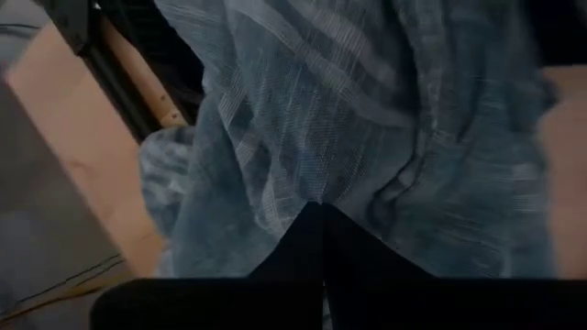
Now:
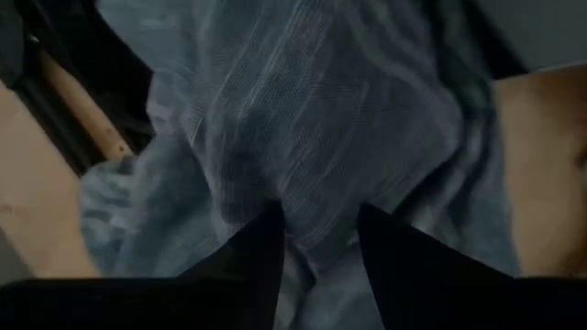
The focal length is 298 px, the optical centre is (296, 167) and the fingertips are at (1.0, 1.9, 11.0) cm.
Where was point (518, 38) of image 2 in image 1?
out of view
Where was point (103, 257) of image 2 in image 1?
[160, 216]
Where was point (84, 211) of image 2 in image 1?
[145, 174]
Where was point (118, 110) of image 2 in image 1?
[175, 81]
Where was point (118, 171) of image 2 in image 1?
[175, 141]
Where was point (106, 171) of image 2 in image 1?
[164, 140]
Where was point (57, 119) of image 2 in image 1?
[118, 86]
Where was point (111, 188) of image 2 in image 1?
[169, 156]
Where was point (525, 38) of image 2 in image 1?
out of view
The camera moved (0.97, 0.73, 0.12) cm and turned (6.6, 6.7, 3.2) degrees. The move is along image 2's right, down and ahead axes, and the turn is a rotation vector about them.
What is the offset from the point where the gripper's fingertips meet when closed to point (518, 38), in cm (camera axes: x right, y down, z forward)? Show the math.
Match in image 1: out of view, so can't triangulate
Depth ~ 13.9 cm
Right of the camera ~ 10.5 cm
Down from the camera ~ -6.1 cm
Offset = (right, down, depth) - fingertips = (10.5, -6.1, 13.9) - (1.0, 1.9, 11.0) = (9.5, -8.0, 2.9) cm
Is that point where the fingertips would close? no
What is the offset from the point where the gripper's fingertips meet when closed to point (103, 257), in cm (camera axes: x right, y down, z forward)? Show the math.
Match in image 1: (160, 216)
Lens distortion: small, but the point shifts too little to triangulate reliably
Depth ~ 20.0 cm
Right of the camera ~ -13.1 cm
Down from the camera ~ 6.1 cm
Offset = (right, down, depth) - fingertips = (-13.1, 6.1, 20.0) - (1.0, 1.9, 11.0) = (-14.1, 4.2, 9.0) cm
Is that point where the fingertips would close? no
